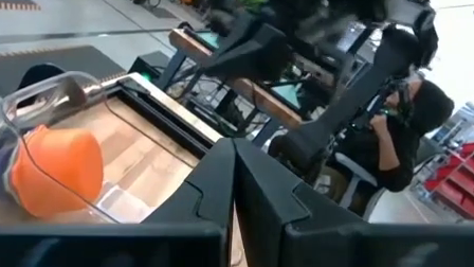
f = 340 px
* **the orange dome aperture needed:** 3.4 inches
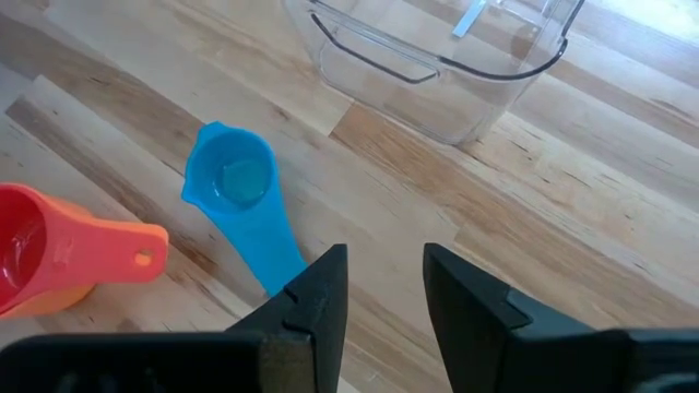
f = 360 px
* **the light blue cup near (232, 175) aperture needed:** 2.0 inches
